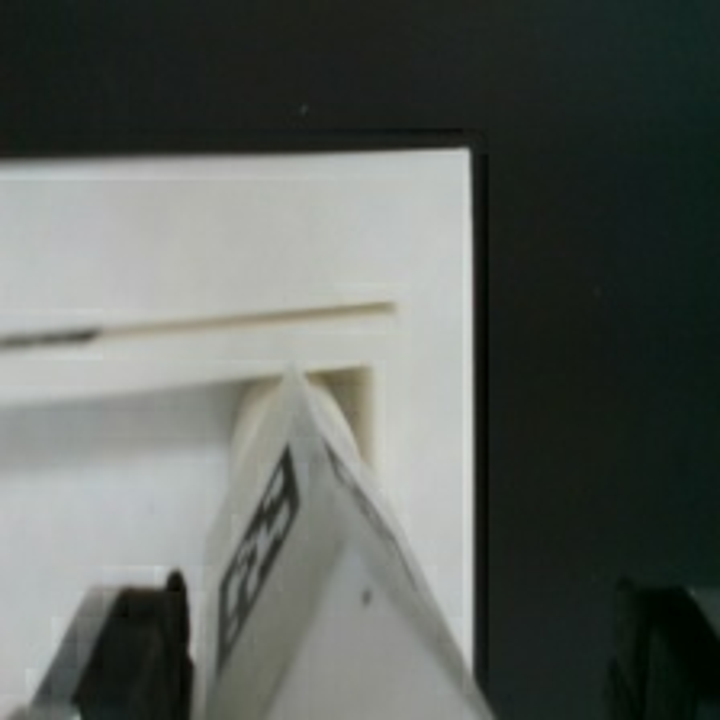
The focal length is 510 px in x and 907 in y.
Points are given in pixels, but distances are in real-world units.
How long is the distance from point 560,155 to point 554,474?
59 mm

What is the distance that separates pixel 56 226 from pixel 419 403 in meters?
0.085

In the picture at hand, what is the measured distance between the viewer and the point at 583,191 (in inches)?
6.55

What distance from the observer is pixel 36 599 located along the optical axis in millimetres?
136

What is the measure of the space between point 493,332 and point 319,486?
10.2 cm

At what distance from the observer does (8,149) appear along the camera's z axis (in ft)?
0.424

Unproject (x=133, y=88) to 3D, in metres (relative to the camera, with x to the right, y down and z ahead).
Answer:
(-0.061, -0.040, 0.135)

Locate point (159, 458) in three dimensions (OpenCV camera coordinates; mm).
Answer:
(-57, 16, 140)

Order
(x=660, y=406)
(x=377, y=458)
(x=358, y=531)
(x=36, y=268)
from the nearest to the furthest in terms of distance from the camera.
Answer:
(x=358, y=531) → (x=36, y=268) → (x=377, y=458) → (x=660, y=406)

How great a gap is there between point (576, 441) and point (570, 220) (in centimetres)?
4.2

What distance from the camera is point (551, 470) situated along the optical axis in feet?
0.563

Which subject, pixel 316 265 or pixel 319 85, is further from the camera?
pixel 319 85

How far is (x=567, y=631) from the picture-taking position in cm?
17.8

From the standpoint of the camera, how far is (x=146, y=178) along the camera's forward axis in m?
0.110

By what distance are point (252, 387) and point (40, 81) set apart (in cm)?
6.9

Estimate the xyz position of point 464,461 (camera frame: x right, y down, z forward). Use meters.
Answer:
(0.026, 0.016, 0.133)

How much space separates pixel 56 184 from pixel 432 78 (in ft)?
0.328

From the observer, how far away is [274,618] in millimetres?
67

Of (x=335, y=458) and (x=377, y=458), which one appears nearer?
(x=335, y=458)

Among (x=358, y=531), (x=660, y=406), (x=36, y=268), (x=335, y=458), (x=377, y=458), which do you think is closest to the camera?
(x=358, y=531)

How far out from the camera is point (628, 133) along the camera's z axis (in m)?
0.168

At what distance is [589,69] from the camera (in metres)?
0.163

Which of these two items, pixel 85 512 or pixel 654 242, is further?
pixel 654 242
